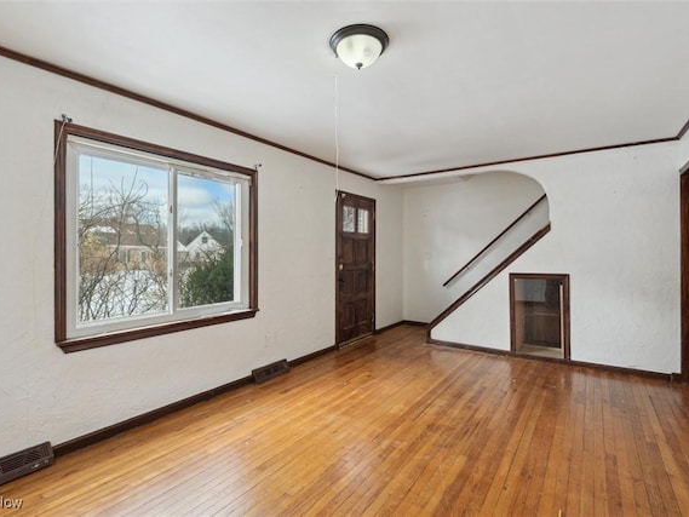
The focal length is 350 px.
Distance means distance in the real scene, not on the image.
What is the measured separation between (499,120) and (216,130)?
2659mm

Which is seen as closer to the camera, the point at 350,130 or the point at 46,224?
the point at 46,224

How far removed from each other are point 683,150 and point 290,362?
4756 millimetres

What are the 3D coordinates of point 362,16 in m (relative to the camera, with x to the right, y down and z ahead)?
(0.09, -1.25, 1.82)

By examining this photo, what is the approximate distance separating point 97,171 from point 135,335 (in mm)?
1272

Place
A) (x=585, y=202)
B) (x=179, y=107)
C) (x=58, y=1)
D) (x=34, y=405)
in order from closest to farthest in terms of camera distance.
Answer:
1. (x=58, y=1)
2. (x=34, y=405)
3. (x=179, y=107)
4. (x=585, y=202)

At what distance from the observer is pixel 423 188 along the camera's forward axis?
659 centimetres

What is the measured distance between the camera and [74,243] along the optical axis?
247 centimetres

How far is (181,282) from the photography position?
10.5ft

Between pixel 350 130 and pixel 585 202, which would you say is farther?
pixel 585 202

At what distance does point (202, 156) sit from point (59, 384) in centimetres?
208

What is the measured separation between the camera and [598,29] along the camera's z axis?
1949mm

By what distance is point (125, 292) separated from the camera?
2803 mm

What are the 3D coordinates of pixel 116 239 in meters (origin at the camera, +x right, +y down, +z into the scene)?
(-1.76, -0.15, 2.74)

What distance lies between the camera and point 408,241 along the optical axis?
6745 millimetres

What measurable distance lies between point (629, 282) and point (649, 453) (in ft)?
7.30

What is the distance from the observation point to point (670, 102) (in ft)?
9.49

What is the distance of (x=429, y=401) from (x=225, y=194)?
2804 millimetres

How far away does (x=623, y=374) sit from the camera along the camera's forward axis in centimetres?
398

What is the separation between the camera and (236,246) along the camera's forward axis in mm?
3683

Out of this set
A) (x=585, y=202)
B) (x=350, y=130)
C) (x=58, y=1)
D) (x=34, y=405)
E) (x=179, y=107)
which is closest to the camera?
(x=58, y=1)

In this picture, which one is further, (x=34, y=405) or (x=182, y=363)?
(x=182, y=363)

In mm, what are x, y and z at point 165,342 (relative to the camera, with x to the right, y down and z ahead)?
(-1502, 699, 2962)
